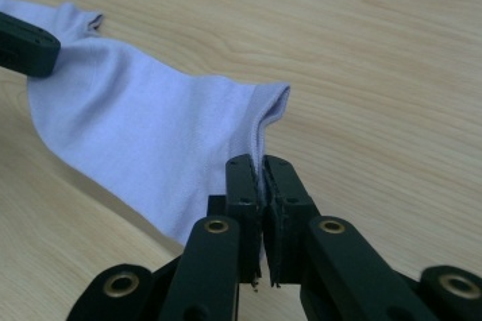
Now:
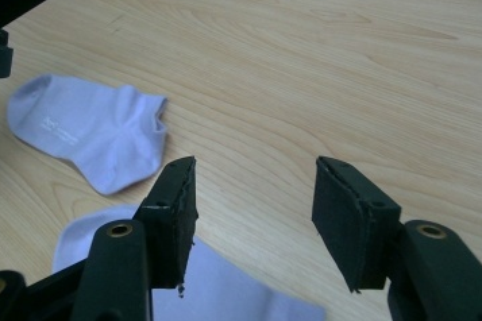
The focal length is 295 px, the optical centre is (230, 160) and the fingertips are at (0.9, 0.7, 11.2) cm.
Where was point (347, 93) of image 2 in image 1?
[251, 6]
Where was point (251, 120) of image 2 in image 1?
[170, 28]
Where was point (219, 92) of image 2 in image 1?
[148, 9]
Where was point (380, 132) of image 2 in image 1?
[269, 32]
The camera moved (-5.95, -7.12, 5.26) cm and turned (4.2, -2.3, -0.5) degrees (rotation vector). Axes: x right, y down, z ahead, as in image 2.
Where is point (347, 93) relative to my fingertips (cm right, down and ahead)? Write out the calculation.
Same point in image 1: (251, 6)
Lens distortion: small
Corrected for the turn = (251, 6) rotated by (-4.2, 2.3, 0.5) degrees = (263, 32)
Parallax in x = 263 − 347 = -84 px
Pixels from centre = 263 − 230 = 33 px
Depth = (focal length × move right − pixels from centre × move ahead) ÷ parallax = (295 × (-5.95) − 33 × 5.26) ÷ (-84) = (-1755.25 − 173.58) ÷ (-84) = -1928.83 ÷ (-84) = 23.0 cm
Right of the camera = (x − centre x) × depth ÷ focal length = (347 − 230) × 23.0 ÷ 295 = 9.1 cm
Down from the camera = (y − centre y) × depth ÷ focal length = (93 − 160) × 23.0 ÷ 295 = -5.2 cm
Offset = (right, down, depth) − fingertips = (9.1, -5.2, 23.0) − (0.9, 0.7, 11.2) = (8.2, -5.9, 11.8) cm
Is that point where the fingertips would close? no
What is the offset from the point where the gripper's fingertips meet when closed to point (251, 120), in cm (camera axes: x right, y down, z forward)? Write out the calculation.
Same point in image 1: (170, 28)
Lens distortion: small
Corrected for the turn = (170, 28) rotated by (-4.2, 2.3, 0.5) degrees = (185, 54)
Parallax in x = 185 − 251 = -66 px
Pixels from centre = 185 − 230 = -45 px
Depth = (focal length × move right − pixels from centre × move ahead) ÷ parallax = (295 × (-5.95) − (-45) × 5.26) ÷ (-66) = (-1755.25 − (-236.7)) ÷ (-66) = -1518.55 ÷ (-66) = 23.0 cm
Right of the camera = (x − centre x) × depth ÷ focal length = (251 − 230) × 23.0 ÷ 295 = 1.6 cm
Down from the camera = (y − centre y) × depth ÷ focal length = (120 − 160) × 23.0 ÷ 295 = -3.1 cm
Offset = (right, down, depth) − fingertips = (1.6, -3.1, 23.0) − (0.9, 0.7, 11.2) = (0.7, -3.8, 11.8) cm
Is that point where the fingertips would close? no
